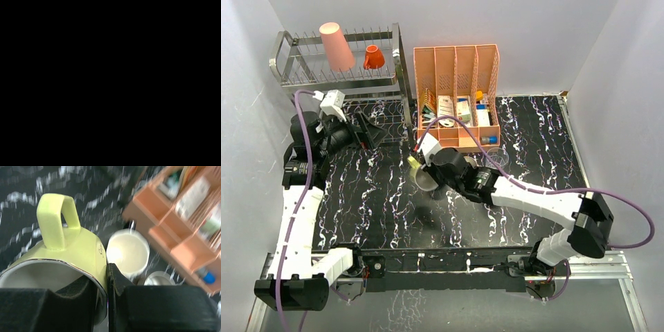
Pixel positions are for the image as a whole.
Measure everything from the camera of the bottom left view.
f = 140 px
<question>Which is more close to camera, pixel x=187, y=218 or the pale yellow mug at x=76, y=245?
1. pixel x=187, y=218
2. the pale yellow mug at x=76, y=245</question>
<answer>2</answer>
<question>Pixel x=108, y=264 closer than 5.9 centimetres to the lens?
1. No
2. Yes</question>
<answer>1</answer>
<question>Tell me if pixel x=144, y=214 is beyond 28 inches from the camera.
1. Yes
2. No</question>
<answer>2</answer>
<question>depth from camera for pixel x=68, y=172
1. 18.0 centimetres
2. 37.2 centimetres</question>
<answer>2</answer>
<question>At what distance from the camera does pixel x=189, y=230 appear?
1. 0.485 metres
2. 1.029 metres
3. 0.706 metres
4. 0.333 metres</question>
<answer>4</answer>
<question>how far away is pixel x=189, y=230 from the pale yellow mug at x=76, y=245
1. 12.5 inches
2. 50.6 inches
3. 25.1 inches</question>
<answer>1</answer>
